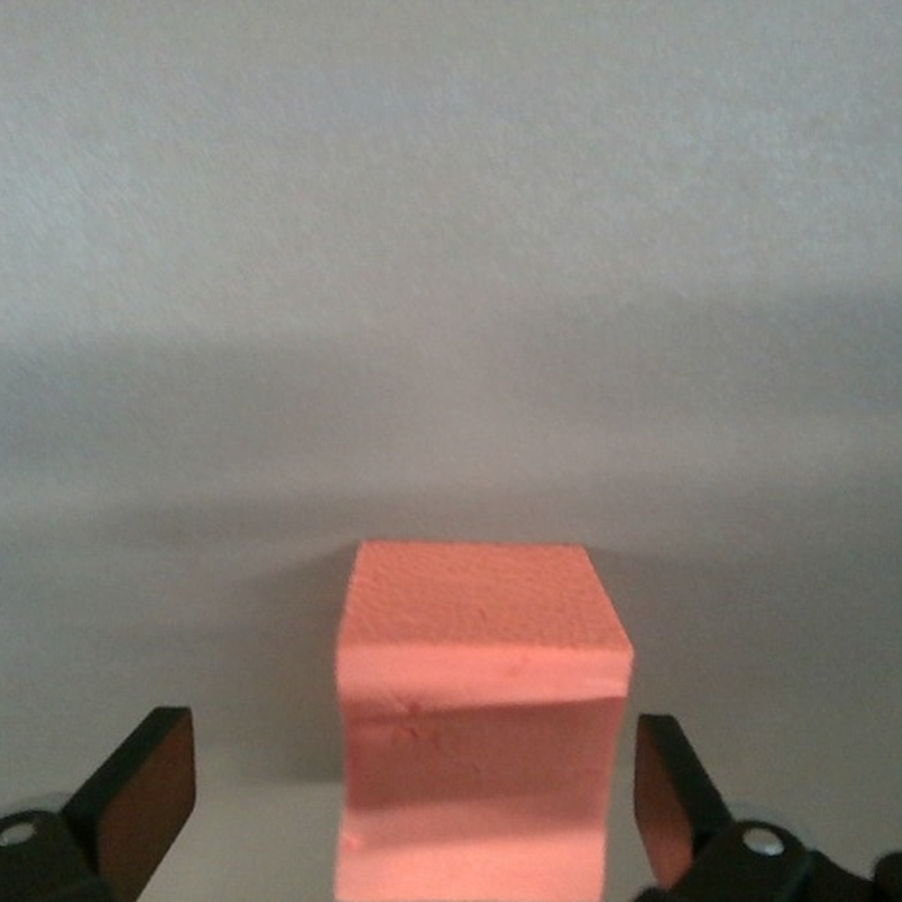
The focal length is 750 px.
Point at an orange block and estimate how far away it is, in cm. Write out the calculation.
Position in the image: (484, 657)
Edge pixels: (344, 722), (617, 724)
Span in pixels = √((617 − 344)² + (724 − 722)²) = 273 px
Real span ≈ 5.4 cm
Depth = focal length × real span ÷ span in pixels = 750 × 5.4 ÷ 273 = 14.8 cm
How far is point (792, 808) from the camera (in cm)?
22.3
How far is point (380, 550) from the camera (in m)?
0.192
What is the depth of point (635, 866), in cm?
22.8
